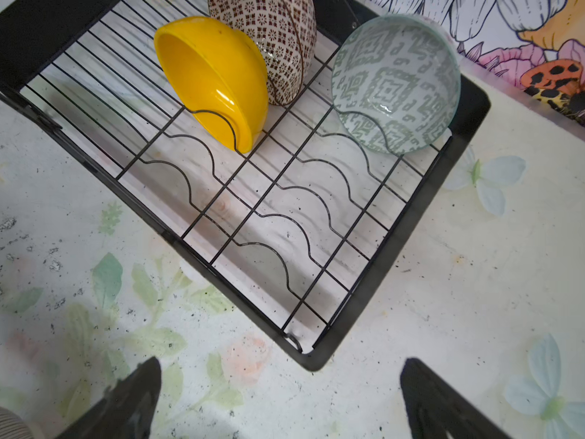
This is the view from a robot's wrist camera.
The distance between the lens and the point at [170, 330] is 24 cm.
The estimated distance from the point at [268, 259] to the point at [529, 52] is 40 cm.
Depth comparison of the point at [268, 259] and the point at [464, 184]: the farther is the point at [464, 184].
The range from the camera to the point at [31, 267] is 24 cm.
